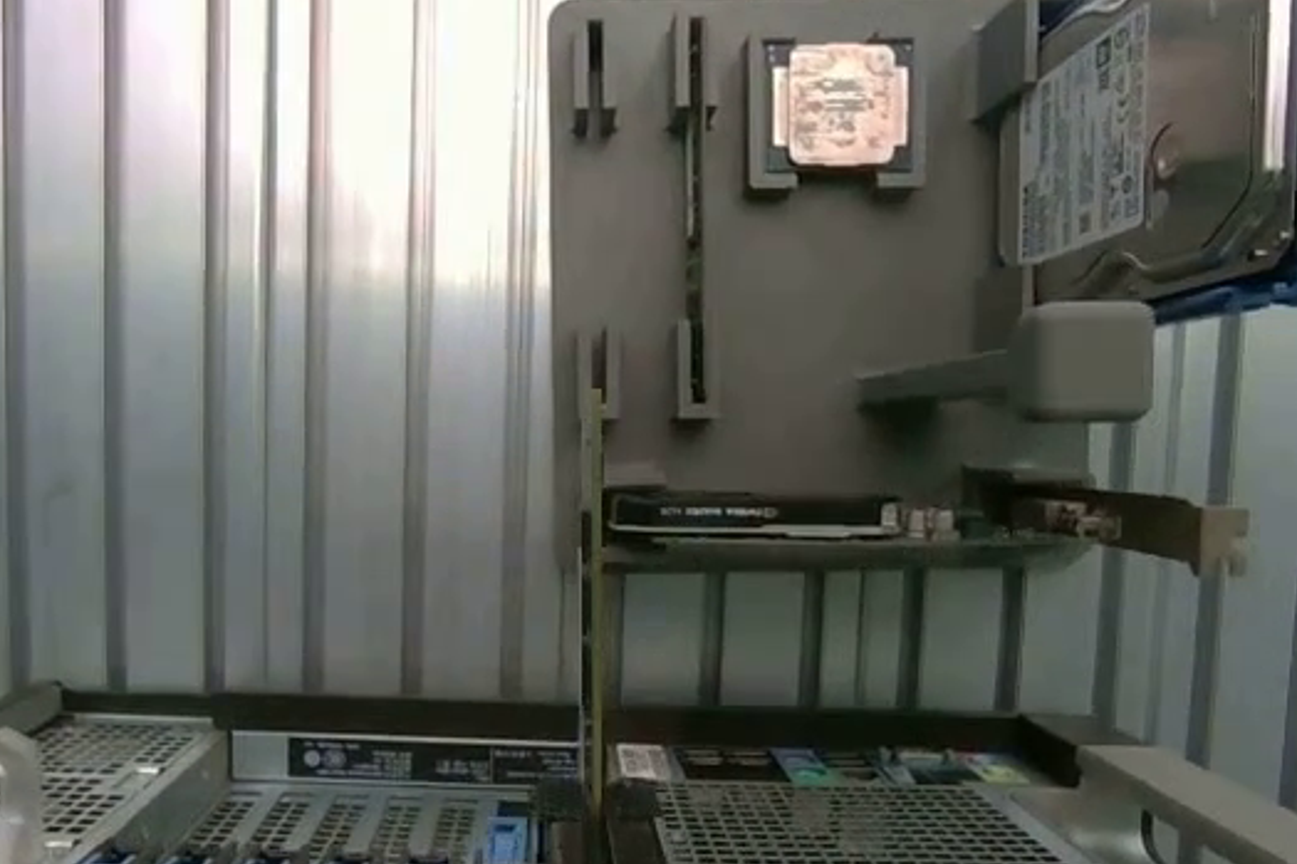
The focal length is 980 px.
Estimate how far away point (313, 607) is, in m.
0.386
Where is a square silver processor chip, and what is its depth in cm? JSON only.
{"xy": [847, 110], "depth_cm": 35.1}
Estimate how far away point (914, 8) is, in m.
0.362
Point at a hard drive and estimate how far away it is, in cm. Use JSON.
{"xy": [1144, 154], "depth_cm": 27.2}
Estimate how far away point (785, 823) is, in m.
0.299
